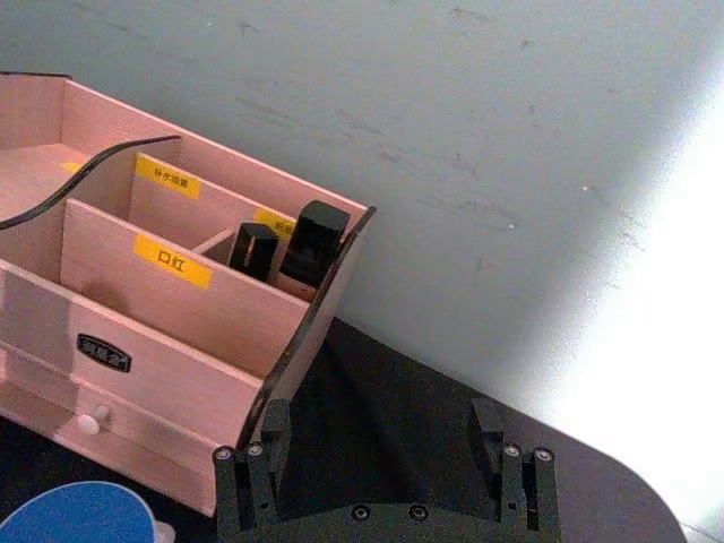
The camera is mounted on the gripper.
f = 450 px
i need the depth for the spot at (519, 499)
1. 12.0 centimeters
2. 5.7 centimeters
1. 12.0 centimeters

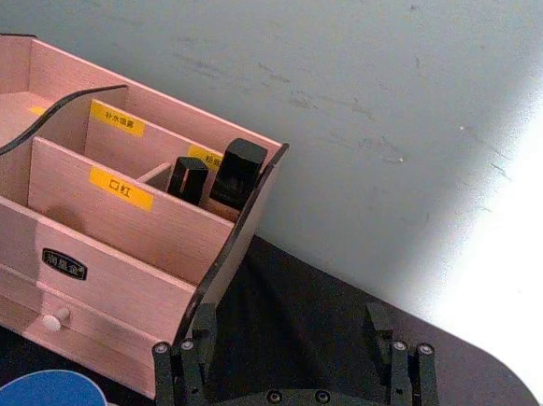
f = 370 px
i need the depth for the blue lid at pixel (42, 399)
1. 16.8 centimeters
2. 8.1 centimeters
1. 16.8 centimeters

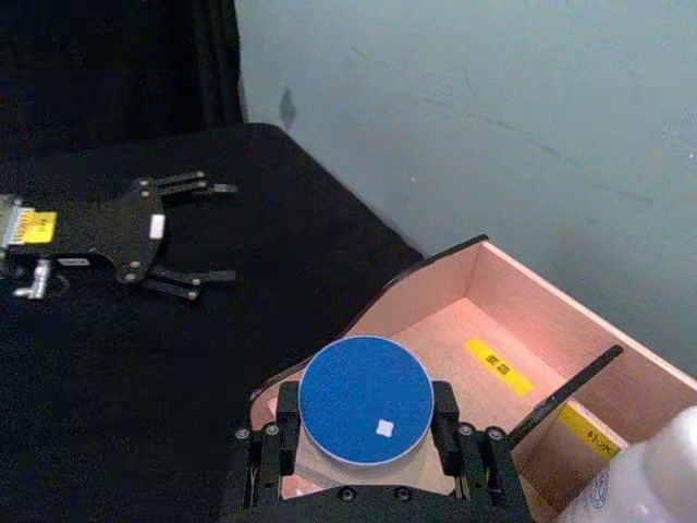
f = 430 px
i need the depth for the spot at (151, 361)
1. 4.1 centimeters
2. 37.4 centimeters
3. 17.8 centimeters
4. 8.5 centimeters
2. 37.4 centimeters

